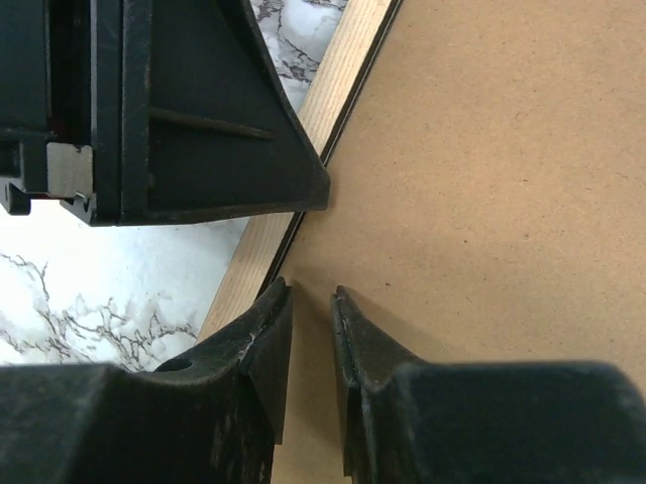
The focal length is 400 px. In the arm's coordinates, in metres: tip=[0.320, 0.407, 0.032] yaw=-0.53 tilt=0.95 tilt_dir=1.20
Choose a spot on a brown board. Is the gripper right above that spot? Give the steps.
Brown board: pixel (482, 227)
Where the gripper would land: (316, 295)
Offset right in the picture ≈ 0.063 m
Offset up in the picture ≈ 0.025 m
Picture right, in the arm's axes = (cos(yaw), sin(yaw)) = (cos(-0.53), sin(-0.53)) = (0.863, -0.506)
Picture up, in the arm's axes = (-sin(yaw), cos(yaw)) = (0.506, 0.863)
Move = offset right × picture right + offset up × picture up = 0.063 × (0.863, -0.506) + 0.025 × (0.506, 0.863) = (0.067, -0.010) m
Goal = tip + move = (0.320, 0.407) + (0.067, -0.010) = (0.387, 0.397) m
Length of the move = √(0.067² + (-0.010)²) = 0.068 m
Lined up (within 0.02 m)? 0.068 ≥ 0.02, so no
